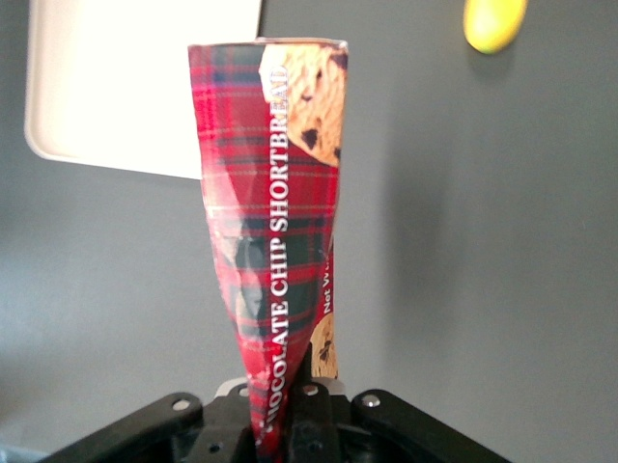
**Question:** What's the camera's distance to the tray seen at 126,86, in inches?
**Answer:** approximately 17.6 in

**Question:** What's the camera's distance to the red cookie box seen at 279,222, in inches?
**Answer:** approximately 3.9 in

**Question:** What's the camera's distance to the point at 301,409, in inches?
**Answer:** approximately 4.1 in

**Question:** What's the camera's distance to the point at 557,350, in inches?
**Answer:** approximately 17.3 in

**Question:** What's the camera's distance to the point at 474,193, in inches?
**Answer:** approximately 16.8 in

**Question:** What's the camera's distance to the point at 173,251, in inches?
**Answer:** approximately 18.4 in

